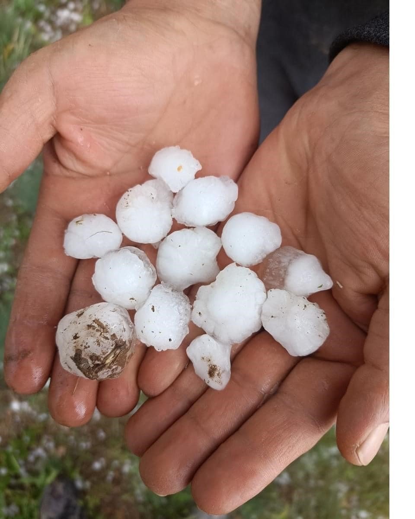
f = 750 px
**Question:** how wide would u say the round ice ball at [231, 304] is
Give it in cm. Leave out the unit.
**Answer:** 2.7

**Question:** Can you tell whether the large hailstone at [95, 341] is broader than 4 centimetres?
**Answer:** no

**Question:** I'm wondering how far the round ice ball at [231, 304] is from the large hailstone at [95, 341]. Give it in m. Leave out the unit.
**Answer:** 0.052

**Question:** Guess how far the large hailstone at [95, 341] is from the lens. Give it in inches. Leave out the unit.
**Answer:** 10.5

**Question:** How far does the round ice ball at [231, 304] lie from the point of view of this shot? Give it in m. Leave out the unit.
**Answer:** 0.280

